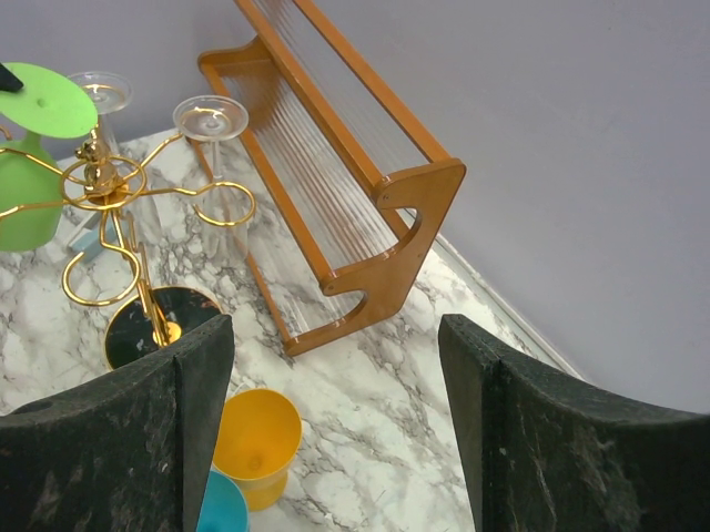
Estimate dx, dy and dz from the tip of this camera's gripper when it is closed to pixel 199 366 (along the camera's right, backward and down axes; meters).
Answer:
(-0.035, 0.035, 0.008)

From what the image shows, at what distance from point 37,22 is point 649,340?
0.973 metres

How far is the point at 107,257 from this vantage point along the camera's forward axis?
0.658m

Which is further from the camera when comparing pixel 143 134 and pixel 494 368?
pixel 143 134

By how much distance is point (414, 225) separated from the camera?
500 millimetres

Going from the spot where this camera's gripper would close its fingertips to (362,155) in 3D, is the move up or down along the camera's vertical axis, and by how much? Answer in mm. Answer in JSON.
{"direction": "up", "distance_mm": 131}

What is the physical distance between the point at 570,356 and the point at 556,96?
390mm

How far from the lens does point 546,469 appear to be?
2.79 inches

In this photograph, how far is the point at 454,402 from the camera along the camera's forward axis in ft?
0.431

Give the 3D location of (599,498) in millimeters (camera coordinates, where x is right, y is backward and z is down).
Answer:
(34, -60, 32)

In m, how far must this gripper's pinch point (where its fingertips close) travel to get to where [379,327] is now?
0.521

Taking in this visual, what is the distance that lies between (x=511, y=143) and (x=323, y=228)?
33.2 centimetres

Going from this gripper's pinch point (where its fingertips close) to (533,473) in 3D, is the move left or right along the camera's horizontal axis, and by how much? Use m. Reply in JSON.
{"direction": "right", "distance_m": 0.038}

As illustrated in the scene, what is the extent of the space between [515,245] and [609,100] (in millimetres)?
251

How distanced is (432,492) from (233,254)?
445 mm

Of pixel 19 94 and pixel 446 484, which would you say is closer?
pixel 19 94

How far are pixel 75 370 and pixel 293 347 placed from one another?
0.912 feet

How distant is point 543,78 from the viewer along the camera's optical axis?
0.535 m

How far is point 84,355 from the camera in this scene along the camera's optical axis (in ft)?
1.860

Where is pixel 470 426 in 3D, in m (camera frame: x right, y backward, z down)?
(0.030, -0.114, 0.042)

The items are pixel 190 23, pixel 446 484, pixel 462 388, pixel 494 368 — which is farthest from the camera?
pixel 190 23

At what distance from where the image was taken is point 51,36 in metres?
0.660

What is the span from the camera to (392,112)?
19.47 inches

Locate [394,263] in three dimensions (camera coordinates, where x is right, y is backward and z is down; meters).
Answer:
(0.046, -0.536, -0.006)

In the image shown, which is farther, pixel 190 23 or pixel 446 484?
pixel 190 23

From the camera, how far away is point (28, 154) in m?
0.366

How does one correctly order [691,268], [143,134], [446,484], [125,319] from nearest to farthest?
[691,268] → [446,484] → [125,319] → [143,134]
